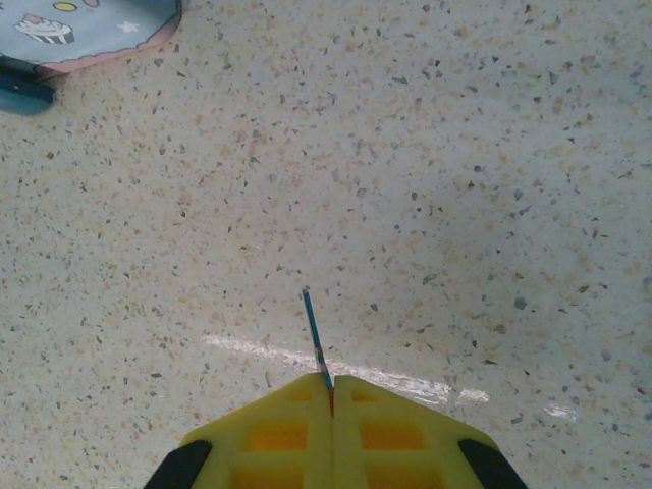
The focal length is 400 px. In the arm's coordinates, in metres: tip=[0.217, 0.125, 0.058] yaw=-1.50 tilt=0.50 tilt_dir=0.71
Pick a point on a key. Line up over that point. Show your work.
Key: at (313, 331)
Going straight down, the gripper lands at: (376, 337)
Gap right in the picture ~ -0.023 m
Gap up in the picture ~ 0.001 m
Picture right, in the arm's axes = (cos(yaw), sin(yaw)) = (cos(-1.50), sin(-1.50)) = (0.071, -0.997)
Picture up, in the arm's axes = (-sin(yaw), cos(yaw)) = (0.997, 0.071)
Move = gap right * picture right + gap up * picture up = -0.023 * (0.071, -0.997) + 0.001 * (0.997, 0.071) = (-0.001, 0.023) m
Target = tip + move = (0.217, 0.125) + (-0.001, 0.023) = (0.216, 0.148) m
Distance to move = sqrt((-0.001)**2 + 0.023**2) = 0.023 m
Already lined up (within 0.02 m)? 0.023 >= 0.02, so no
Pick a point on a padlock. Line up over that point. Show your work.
Padlock: at (20, 90)
Going straight down, the gripper lands at: (376, 337)
Gap right in the picture ~ -0.147 m
Gap up in the picture ~ 0.098 m
Picture right, in the arm's axes = (cos(yaw), sin(yaw)) = (cos(-1.50), sin(-1.50)) = (0.071, -0.997)
Picture up, in the arm's axes = (-sin(yaw), cos(yaw)) = (0.997, 0.071)
Move = gap right * picture right + gap up * picture up = -0.147 * (0.071, -0.997) + 0.098 * (0.997, 0.071) = (0.087, 0.154) m
Target = tip + move = (0.217, 0.125) + (0.087, 0.154) = (0.304, 0.279) m
Distance to move = sqrt(0.087**2 + 0.154**2) = 0.177 m
Already lined up (within 0.02 m)? 0.177 >= 0.02, so no
